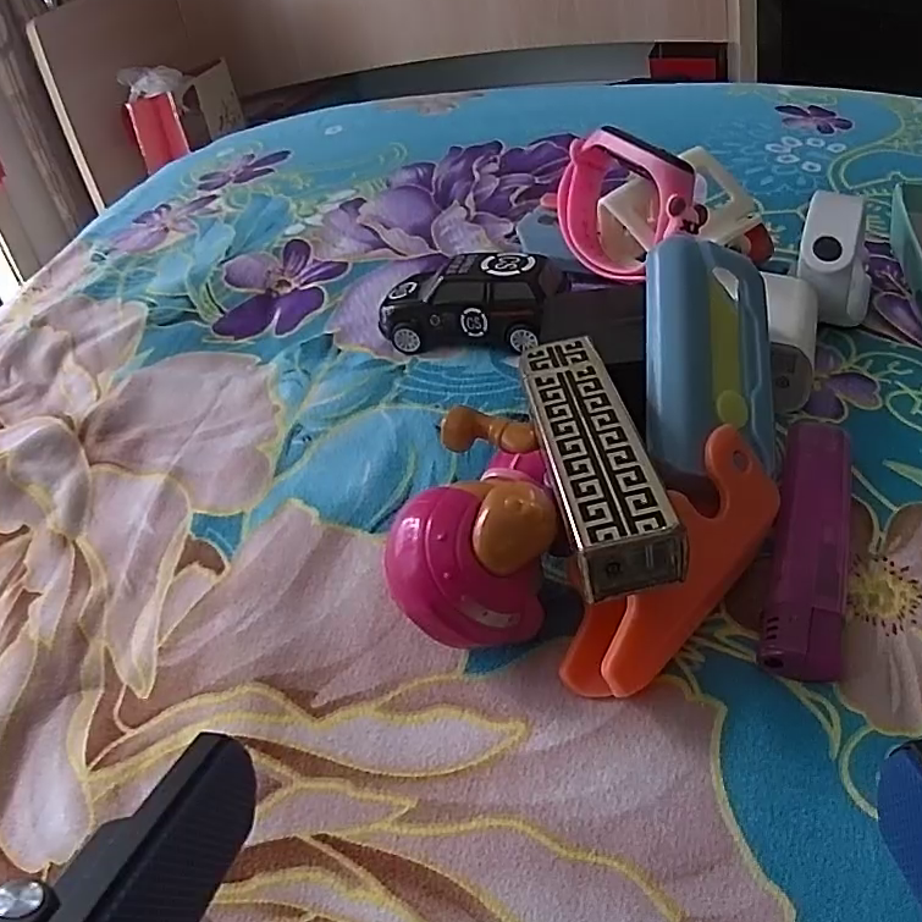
the depth move for the patterned harmonica box at (618, 515) to reach the black toy car at (482, 301), relative to the camera, is farther
Pushing the patterned harmonica box at (618, 515) to the pink watch at (578, 202) moves it, in depth from the camera, farther
the on-screen vertical direction for getting the patterned harmonica box at (618, 515) to the black toy car at (482, 301) is up
Vertical direction of the patterned harmonica box at (618, 515) from the pink watch at (578, 202) in the frame: down
